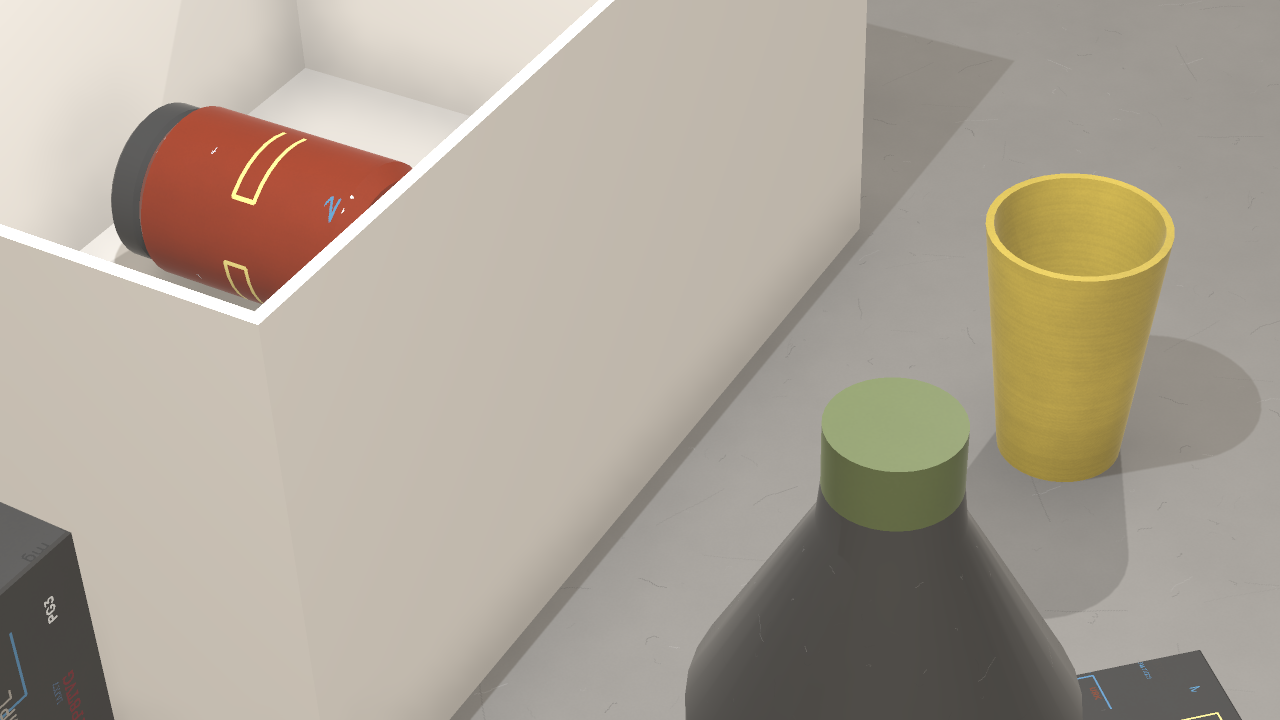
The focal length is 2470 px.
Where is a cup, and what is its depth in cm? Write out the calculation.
Position in the image: (1068, 321)
Opposite edges: (1080, 174), (1080, 480)
Size in pixels = 480 - 174 = 306 px
Actual size ≈ 11.8 cm
Distance = focal length × actual size / size in pixels = 2470 × 11.8 / 306 = 95.2 cm
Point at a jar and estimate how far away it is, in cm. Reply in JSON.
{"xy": [238, 196], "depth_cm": 100.4}
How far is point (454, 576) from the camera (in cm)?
83.6
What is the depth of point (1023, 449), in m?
0.950
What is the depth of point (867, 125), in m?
1.154
